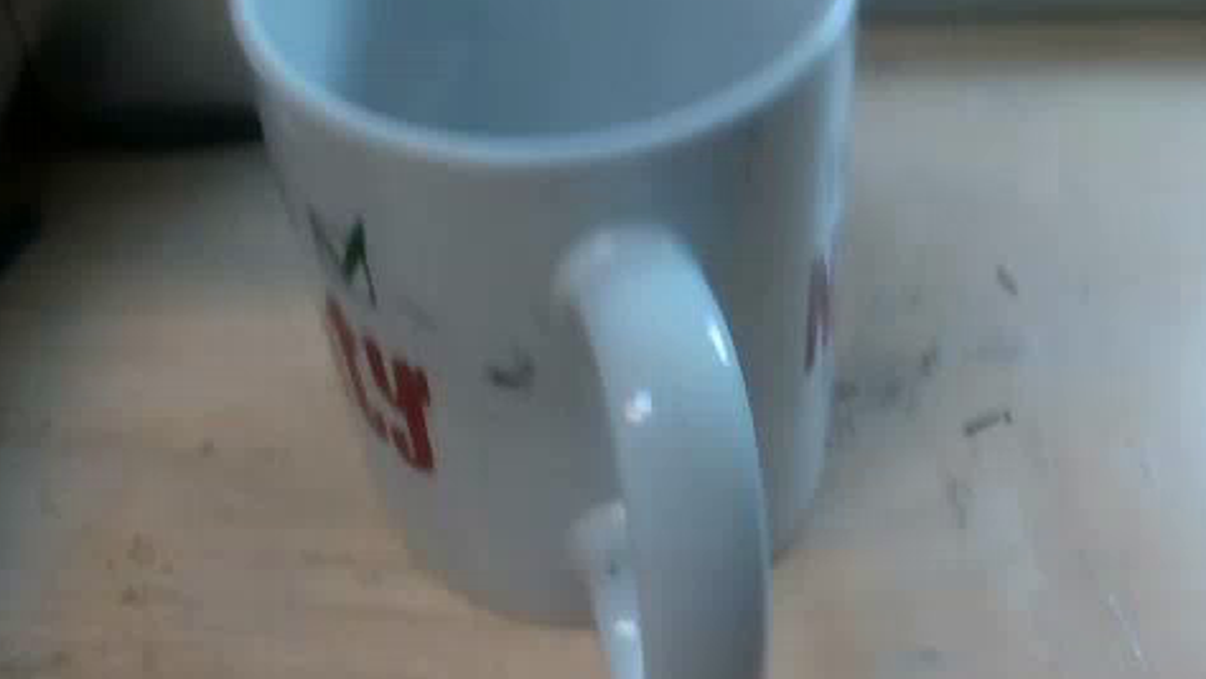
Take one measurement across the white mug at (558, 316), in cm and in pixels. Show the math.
True span ≈ 7.4 cm
Endpoints: (324, 316), (830, 316)
Apparent span = 830 - 324 = 506 px
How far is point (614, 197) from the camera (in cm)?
18.7
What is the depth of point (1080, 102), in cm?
33.9
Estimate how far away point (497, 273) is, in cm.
19.4
